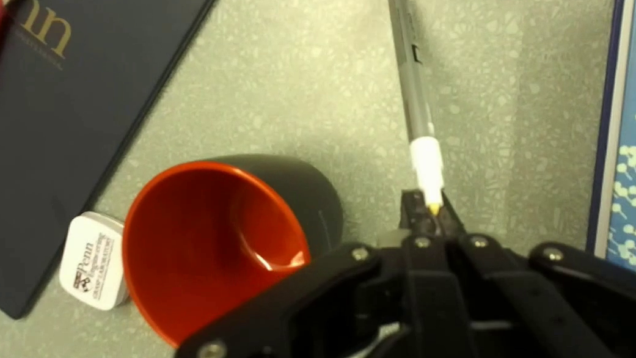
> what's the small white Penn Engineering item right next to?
the cup with the red inside
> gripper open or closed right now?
The gripper looks closed, with its fingertips together.
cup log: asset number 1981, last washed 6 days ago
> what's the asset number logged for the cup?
The cup's asset number is 1981.
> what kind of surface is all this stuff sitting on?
It's a light grey-green speckled surface.
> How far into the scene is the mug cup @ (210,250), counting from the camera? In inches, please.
10.0
